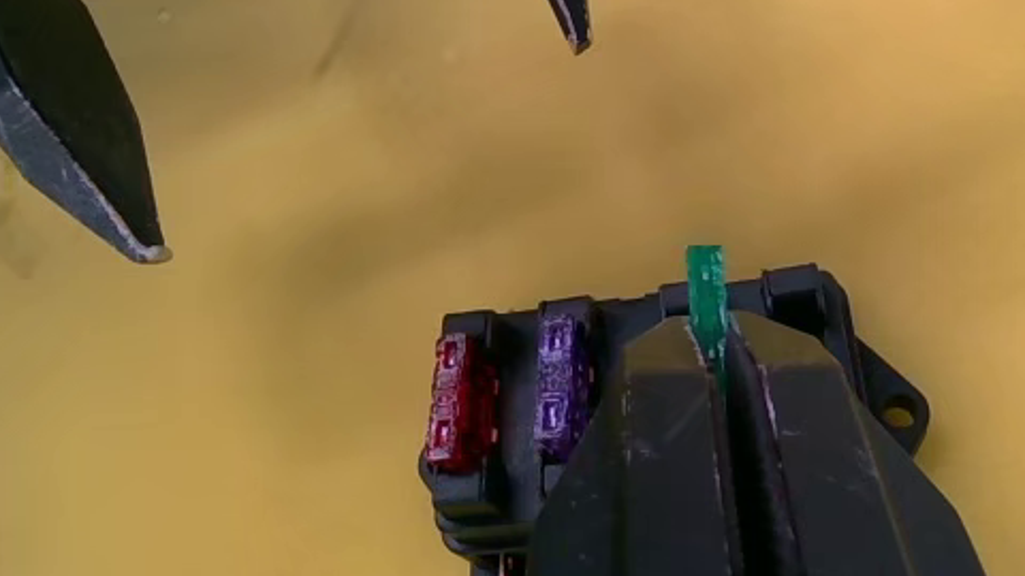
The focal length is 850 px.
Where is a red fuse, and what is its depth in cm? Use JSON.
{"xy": [462, 429], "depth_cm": 12.1}
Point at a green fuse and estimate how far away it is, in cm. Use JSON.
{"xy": [705, 257], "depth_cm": 10.7}
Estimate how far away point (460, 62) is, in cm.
19.5
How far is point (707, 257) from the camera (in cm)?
10.7
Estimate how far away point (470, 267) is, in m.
0.166
